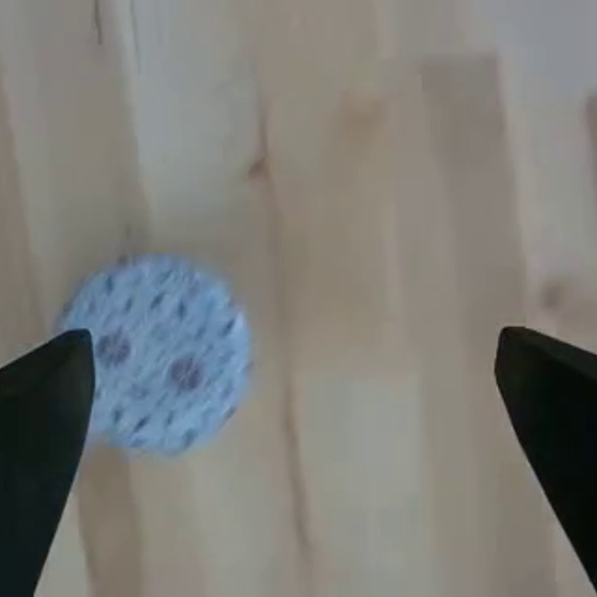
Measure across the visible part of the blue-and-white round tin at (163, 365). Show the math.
Physical size ~ 6.4 cm
Opposite edges: (134, 257), (187, 450)
Apparent size = sqrt((187 - 134)**2 + (450 - 257)**2) = 200 px
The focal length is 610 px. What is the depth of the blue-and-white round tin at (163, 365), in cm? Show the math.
Distance from the camera = focal length * physical size / apparent size = 610 * 6.4 / 200 = 19.5 cm
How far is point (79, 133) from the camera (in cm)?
22.3
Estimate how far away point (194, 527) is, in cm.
23.5
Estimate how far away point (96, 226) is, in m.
0.226
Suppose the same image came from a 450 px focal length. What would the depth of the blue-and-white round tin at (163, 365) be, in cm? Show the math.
Distance from the camera = focal length * physical size / apparent size = 450 * 6.4 / 200 = 14.4 cm
